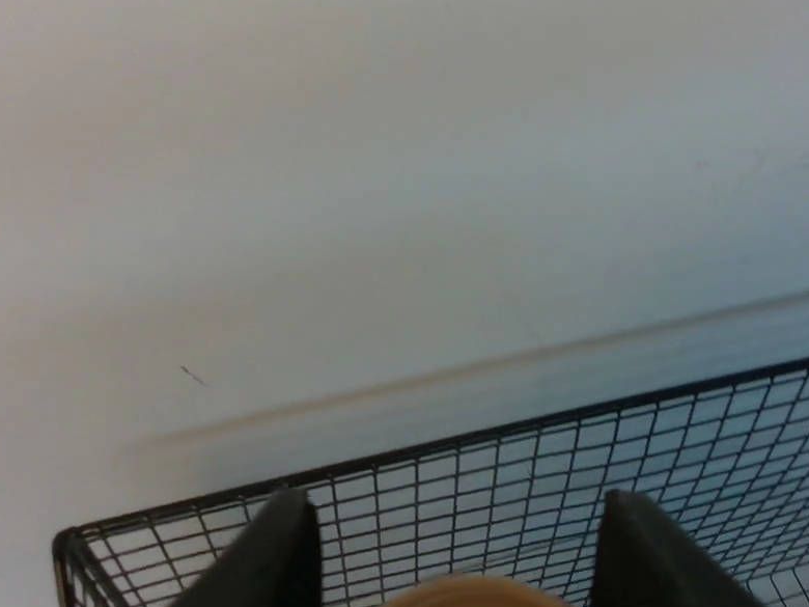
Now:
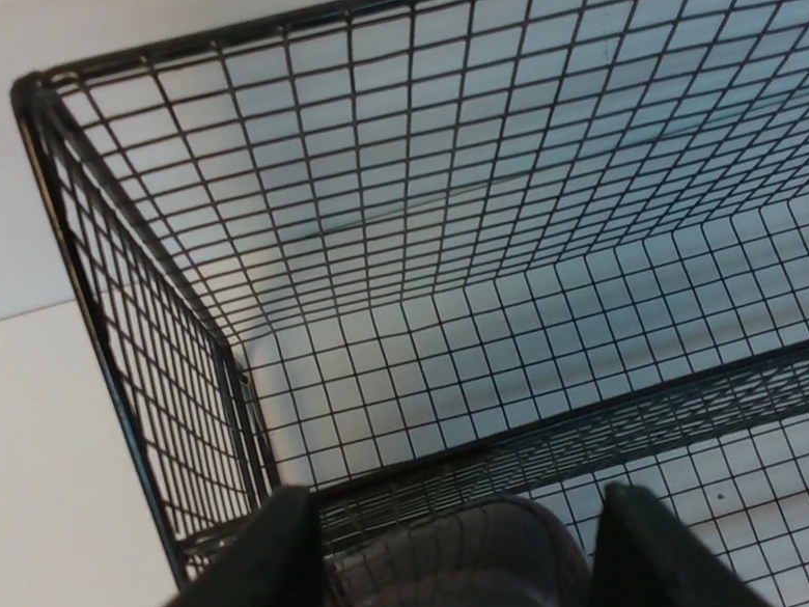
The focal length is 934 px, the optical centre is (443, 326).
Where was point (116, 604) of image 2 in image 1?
out of view
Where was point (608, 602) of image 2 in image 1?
on the gripper
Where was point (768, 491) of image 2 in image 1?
out of view
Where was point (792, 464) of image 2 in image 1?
out of view
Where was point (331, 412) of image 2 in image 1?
out of view
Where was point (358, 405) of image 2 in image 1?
out of view
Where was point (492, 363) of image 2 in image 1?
out of view
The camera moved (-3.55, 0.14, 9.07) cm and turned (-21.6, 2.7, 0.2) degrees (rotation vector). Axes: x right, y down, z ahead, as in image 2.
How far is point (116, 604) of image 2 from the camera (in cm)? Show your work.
In image 1: out of view, so can't triangulate
Estimated depth: about 37.9 cm
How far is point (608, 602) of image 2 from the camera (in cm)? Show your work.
In image 1: it moves with the camera, so can't triangulate
Estimated depth: about 11.0 cm
